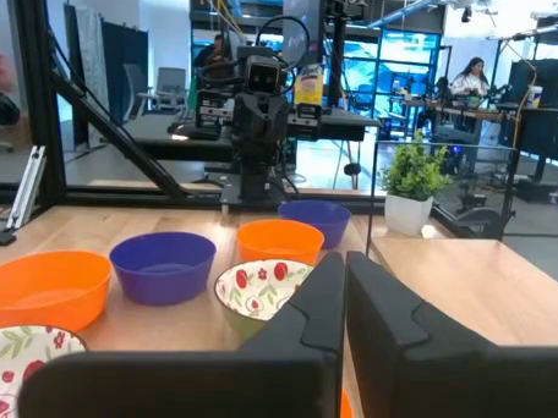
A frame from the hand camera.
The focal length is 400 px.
quick one: does the orange mini bowl at (47, 289) move right or left to get to the white red-patterned bowl at (256, 285)?
[a] right [b] left
Answer:
[a]
In the image, which vertical direction moves the gripper away from the orange mini bowl at (47, 289)?
[a] down [b] up
Answer:
[b]
As seen in this image, should the gripper go up or down to move away from the white red-patterned bowl at (256, 285)?
[a] down [b] up
Answer:
[b]
